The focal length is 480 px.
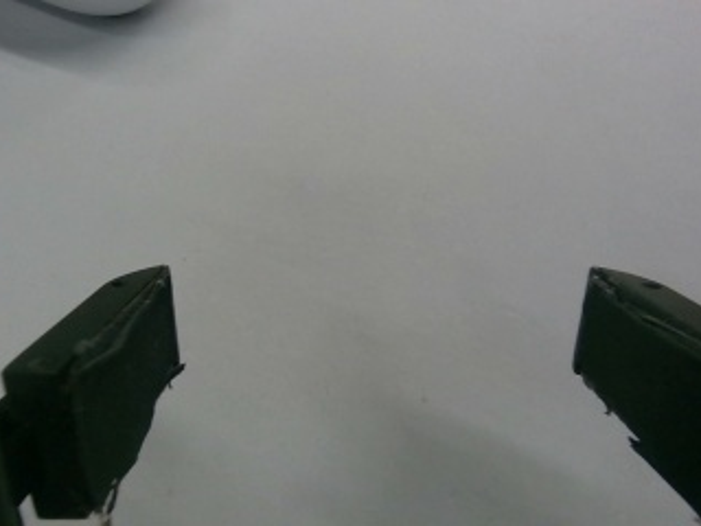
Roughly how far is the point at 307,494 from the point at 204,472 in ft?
0.097

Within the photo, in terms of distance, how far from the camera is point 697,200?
0.687ft

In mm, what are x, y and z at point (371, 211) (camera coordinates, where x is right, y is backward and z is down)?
(8, -186, -20)

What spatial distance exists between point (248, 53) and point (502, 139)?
0.129 m

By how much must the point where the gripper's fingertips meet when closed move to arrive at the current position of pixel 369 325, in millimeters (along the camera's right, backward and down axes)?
(1, -49, 15)

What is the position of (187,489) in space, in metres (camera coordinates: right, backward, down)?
(-0.045, -0.129, 0.063)

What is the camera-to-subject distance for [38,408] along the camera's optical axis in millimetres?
60

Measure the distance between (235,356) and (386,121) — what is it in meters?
0.124

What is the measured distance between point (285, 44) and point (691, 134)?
0.202m

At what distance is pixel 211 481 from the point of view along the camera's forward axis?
0.131 meters

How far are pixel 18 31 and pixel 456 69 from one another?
8.54 inches

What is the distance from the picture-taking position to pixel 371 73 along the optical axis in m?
0.232

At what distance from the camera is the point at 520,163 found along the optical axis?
20.9 cm

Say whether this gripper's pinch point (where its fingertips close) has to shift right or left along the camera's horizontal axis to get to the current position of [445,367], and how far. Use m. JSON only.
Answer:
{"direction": "right", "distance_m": 0.026}

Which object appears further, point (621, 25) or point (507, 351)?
point (621, 25)

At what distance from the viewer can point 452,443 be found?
0.144 meters

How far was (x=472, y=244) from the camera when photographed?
183 millimetres

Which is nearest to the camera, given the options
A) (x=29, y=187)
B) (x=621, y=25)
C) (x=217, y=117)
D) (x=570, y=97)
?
(x=29, y=187)

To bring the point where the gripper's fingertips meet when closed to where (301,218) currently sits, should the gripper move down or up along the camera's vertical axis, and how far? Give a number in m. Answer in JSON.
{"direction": "up", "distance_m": 0.023}

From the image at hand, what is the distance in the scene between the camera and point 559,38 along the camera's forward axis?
267mm

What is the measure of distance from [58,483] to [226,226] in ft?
0.397

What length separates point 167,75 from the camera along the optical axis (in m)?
0.218

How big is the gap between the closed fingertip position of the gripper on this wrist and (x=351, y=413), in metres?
0.052

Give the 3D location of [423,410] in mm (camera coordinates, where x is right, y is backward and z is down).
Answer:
(23, -148, 46)

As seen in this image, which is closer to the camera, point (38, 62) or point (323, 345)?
point (323, 345)

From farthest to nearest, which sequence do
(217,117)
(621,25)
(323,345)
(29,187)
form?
(621,25), (217,117), (29,187), (323,345)
